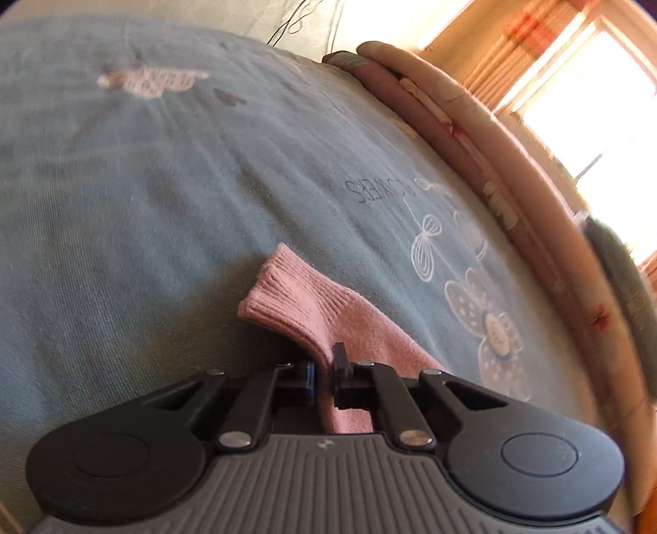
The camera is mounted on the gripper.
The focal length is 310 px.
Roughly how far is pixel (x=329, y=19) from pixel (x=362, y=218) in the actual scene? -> 54.9 inches
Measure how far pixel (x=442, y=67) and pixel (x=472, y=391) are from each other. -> 100.3 inches
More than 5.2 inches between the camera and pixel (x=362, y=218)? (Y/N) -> Y
